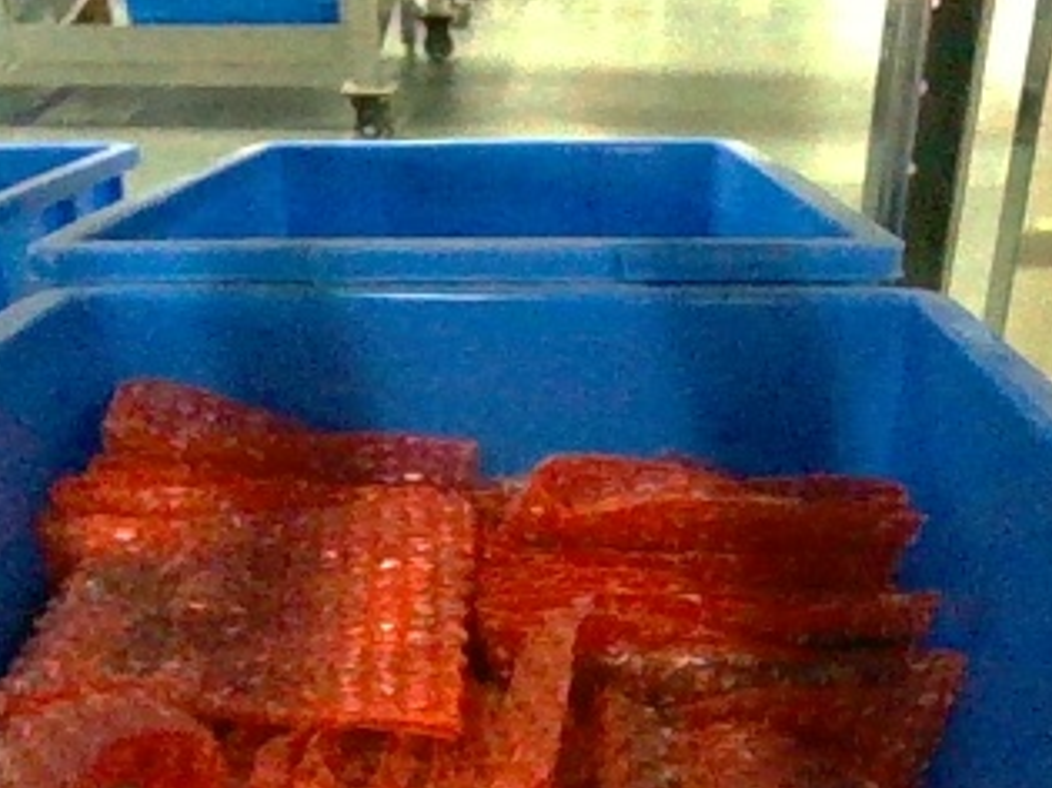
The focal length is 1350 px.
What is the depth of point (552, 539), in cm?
44.1
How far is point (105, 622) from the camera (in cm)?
40.7
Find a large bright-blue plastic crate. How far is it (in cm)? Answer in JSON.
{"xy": [669, 185], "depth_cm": 95.6}
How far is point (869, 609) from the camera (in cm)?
42.9
